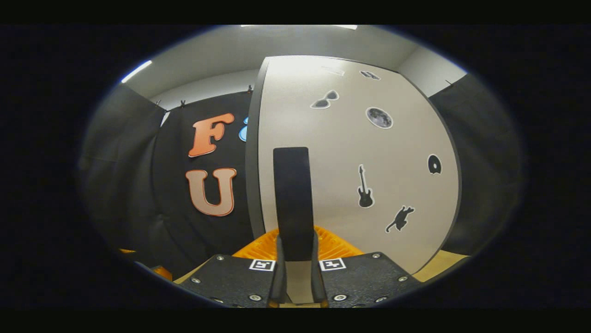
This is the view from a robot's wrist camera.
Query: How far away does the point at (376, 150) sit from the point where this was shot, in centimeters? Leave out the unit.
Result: 18.0
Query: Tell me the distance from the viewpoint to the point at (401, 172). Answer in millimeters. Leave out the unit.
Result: 171
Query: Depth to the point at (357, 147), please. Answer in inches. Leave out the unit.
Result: 7.1
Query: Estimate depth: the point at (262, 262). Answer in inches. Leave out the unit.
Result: 2.7
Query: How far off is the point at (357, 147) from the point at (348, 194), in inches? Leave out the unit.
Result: 2.8
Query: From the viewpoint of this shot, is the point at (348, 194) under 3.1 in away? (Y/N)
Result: N
